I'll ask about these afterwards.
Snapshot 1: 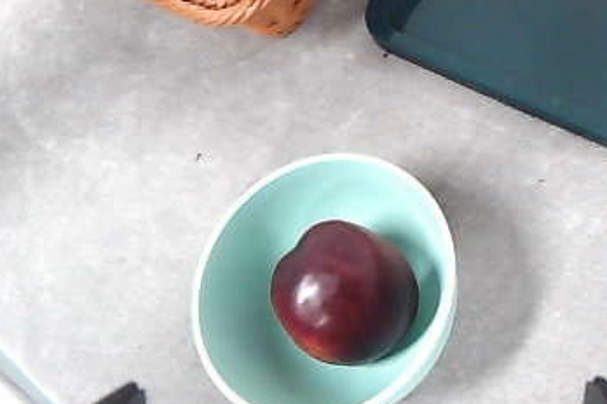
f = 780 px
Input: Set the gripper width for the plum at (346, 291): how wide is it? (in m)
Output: The width of the plum at (346, 291) is 0.07m.
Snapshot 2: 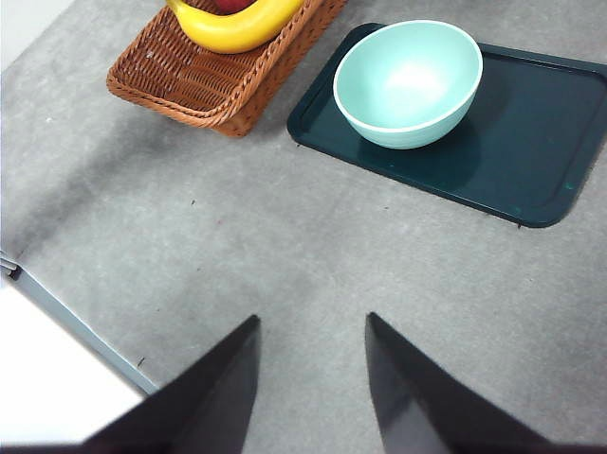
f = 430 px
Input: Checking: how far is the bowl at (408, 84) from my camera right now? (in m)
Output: The distance between the lens and the bowl at (408, 84) is 0.40m.
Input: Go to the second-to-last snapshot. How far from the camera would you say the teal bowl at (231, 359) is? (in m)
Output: The z-distance from the camera to the teal bowl at (231, 359) is 0.34m.
